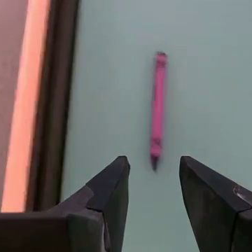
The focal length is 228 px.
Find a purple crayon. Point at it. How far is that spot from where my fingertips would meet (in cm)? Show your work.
Where the fingertips would meet: pixel (154, 167), depth ≈ 11.0 cm
Purple crayon: pixel (157, 108), depth ≈ 17.7 cm
Ahead = object depth − fingertip depth = 17.7 − 11.0 = 6.7 cm
Right of the fingertips ≈ 0.9 cm
Down from the fingertips ≈ -3.4 cm
Straight-line distance = √(ahead² + right² + down²) = √(6.7² + 0.9² + (-3.4)²) = 7.6 cm
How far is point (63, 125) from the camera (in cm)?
17.8
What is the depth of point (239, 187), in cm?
7.4
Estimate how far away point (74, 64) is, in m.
0.188
